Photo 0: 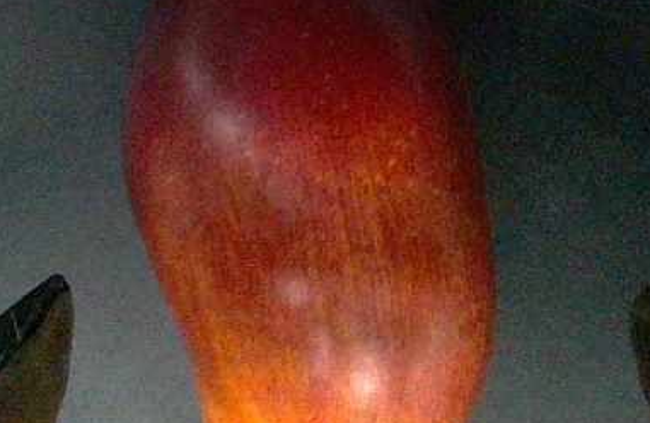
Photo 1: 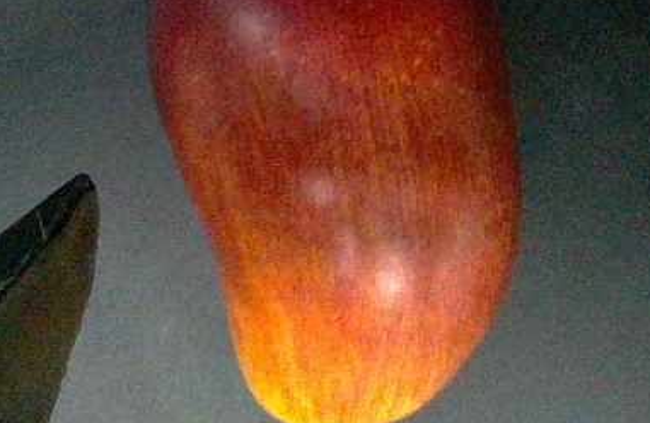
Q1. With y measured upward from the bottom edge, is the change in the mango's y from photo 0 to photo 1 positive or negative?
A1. Positive

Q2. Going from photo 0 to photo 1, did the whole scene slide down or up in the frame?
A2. Up

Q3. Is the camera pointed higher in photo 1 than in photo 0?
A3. No

